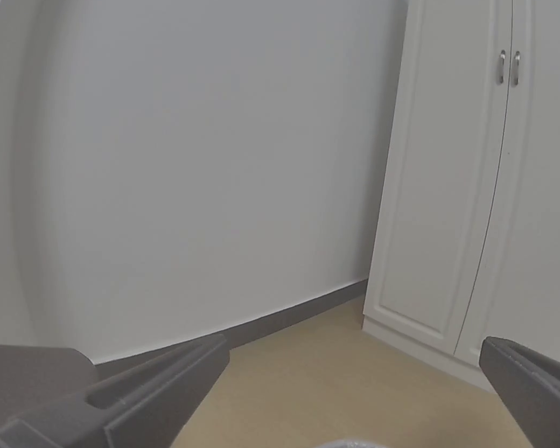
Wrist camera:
(1) Depth reading at the spot at (540, 226)?
Solution: The camera sees the spot at (540, 226) at a depth of 21.5 inches.
(2) camera distance: the spot at (386, 197) less than the spot at (452, 225)?
Solution: No
(3) depth check: the spot at (246, 314) vs the spot at (234, 398), which is farther
Solution: Between the spot at (246, 314) and the spot at (234, 398), the more distant from the lens is the spot at (246, 314).
(4) Could you work out the distance between the spot at (452, 225) and the spot at (246, 314)?
Solution: As the crow flies, the spot at (452, 225) to the spot at (246, 314) is 29.7 inches.
